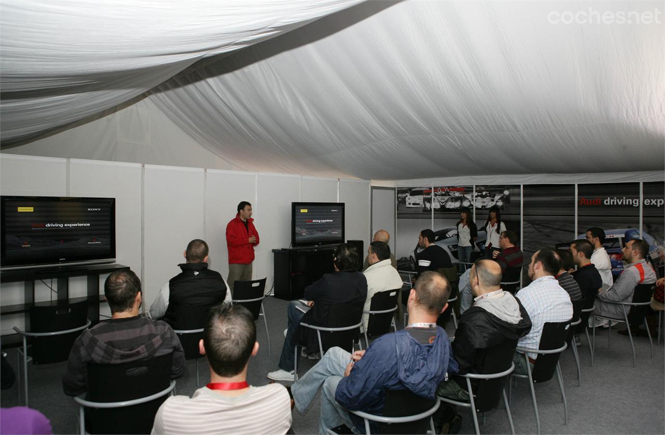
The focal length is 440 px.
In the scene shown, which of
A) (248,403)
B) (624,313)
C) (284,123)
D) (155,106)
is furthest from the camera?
(155,106)

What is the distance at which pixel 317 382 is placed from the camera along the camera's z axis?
107 inches

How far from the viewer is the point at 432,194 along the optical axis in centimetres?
957

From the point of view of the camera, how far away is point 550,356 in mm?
3139

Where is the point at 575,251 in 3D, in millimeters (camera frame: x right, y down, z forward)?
(2660, 372, 4832)

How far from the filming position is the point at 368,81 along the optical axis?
17.7 feet

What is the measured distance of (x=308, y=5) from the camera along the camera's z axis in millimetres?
3010

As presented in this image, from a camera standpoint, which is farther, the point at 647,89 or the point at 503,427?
the point at 647,89

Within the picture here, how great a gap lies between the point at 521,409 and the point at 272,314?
3738 mm

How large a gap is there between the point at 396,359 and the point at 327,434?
769mm

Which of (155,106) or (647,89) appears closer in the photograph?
(647,89)

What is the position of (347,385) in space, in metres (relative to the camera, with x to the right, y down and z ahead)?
(0.07, 0.82, 2.16)

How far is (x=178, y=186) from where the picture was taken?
654cm

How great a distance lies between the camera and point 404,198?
9.95 m

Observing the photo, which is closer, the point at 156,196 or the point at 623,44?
the point at 623,44

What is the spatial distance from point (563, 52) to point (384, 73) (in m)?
1.87

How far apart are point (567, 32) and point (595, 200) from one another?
486 cm

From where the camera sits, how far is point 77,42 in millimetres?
2434

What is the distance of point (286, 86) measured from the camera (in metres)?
6.12

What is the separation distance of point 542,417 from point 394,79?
3.71m

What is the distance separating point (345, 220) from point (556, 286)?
556 cm

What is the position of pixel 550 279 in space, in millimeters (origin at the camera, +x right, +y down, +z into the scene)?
(1718, 489, 3486)

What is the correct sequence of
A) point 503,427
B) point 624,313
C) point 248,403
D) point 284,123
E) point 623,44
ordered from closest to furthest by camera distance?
1. point 248,403
2. point 503,427
3. point 623,44
4. point 624,313
5. point 284,123
